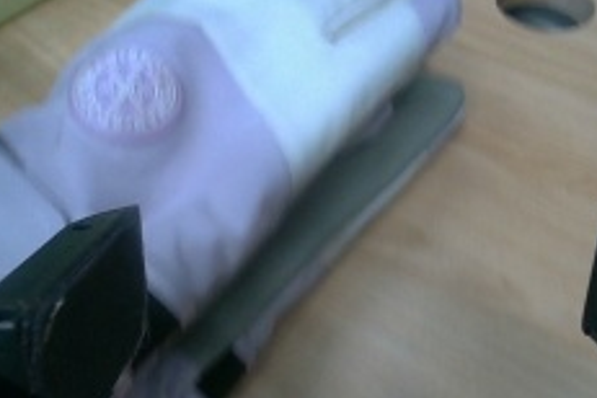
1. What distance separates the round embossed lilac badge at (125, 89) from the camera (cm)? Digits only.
15.2
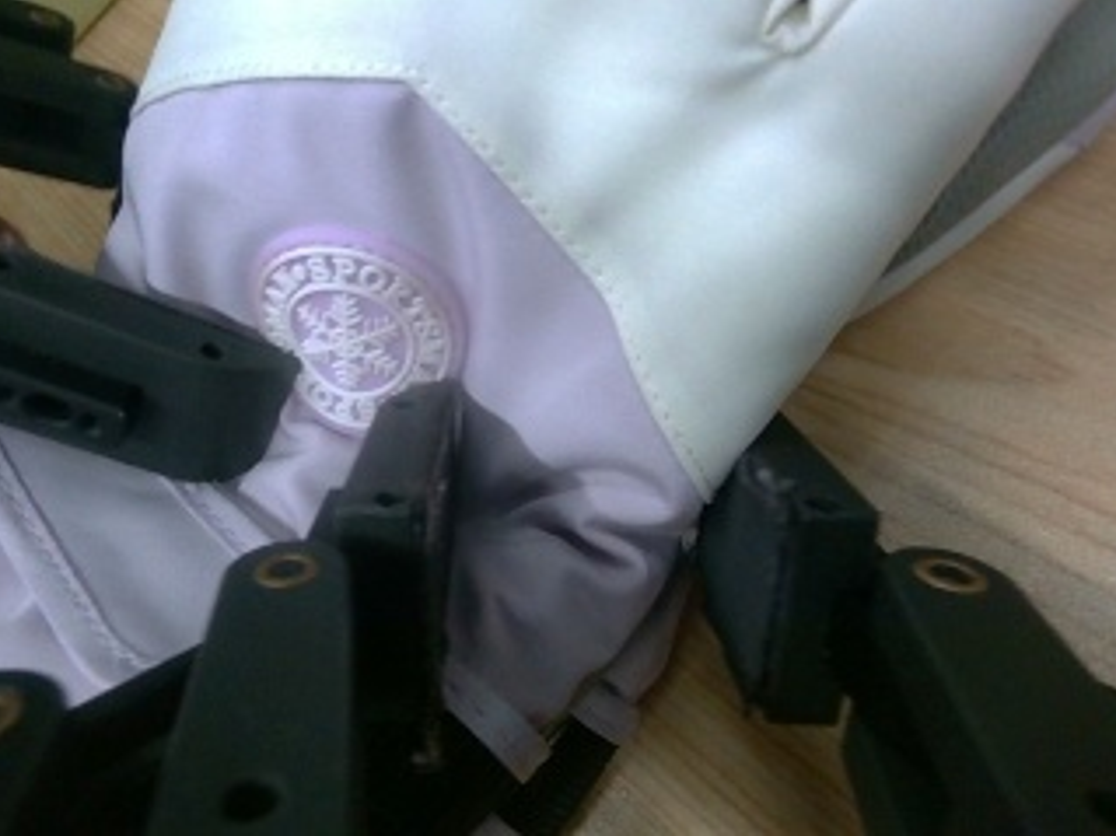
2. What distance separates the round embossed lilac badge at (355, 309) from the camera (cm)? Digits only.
10.2
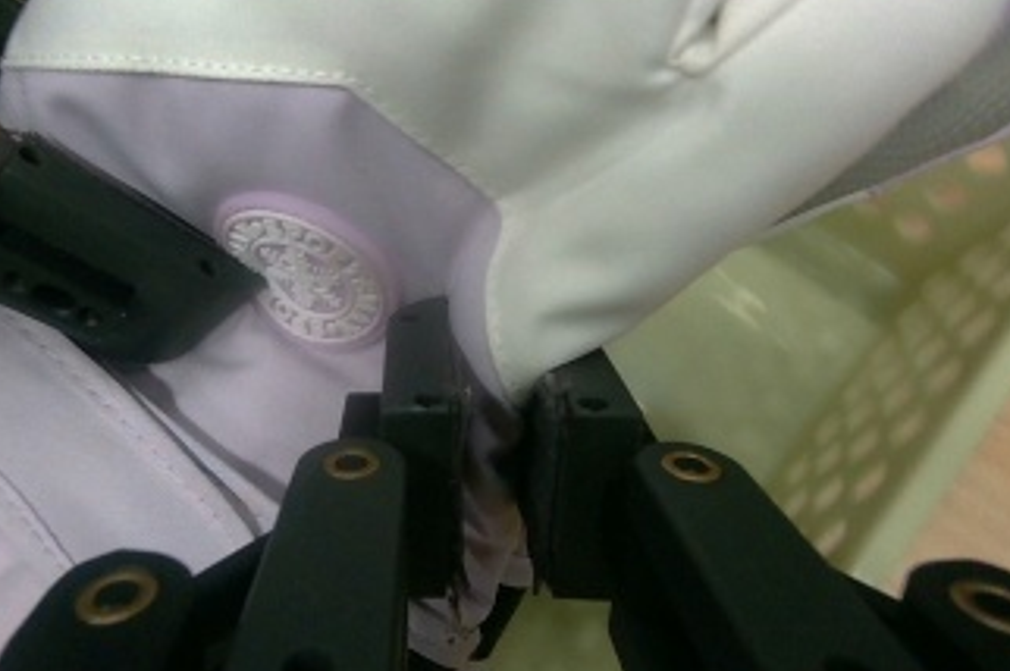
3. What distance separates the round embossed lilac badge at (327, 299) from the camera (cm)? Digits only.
9.1
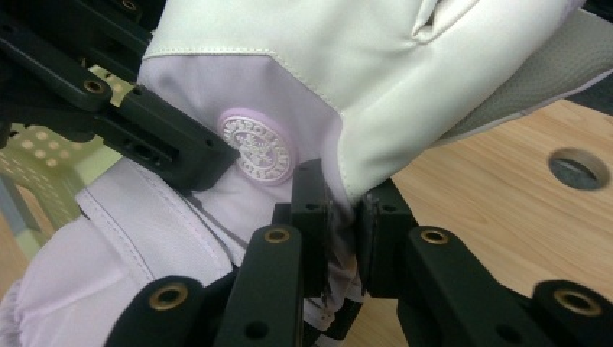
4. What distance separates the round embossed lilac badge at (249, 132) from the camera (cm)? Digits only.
8.9
